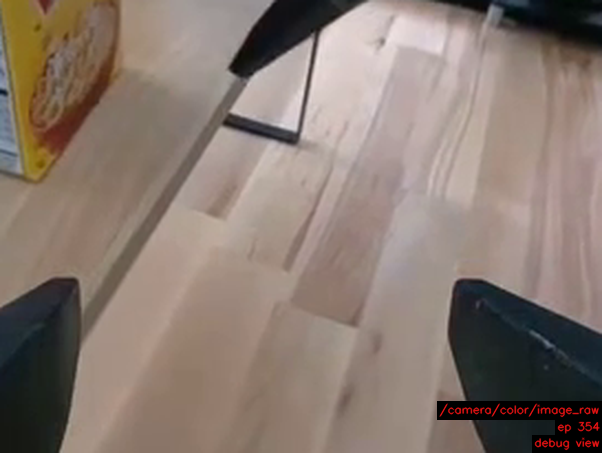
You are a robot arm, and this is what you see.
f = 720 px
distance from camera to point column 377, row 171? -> 47.2 cm
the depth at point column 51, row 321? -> 8.8 cm
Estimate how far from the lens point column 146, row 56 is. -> 27.0 cm
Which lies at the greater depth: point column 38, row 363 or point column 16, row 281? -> point column 16, row 281
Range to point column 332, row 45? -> 57.4 cm
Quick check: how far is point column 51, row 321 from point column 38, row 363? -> 0.6 cm
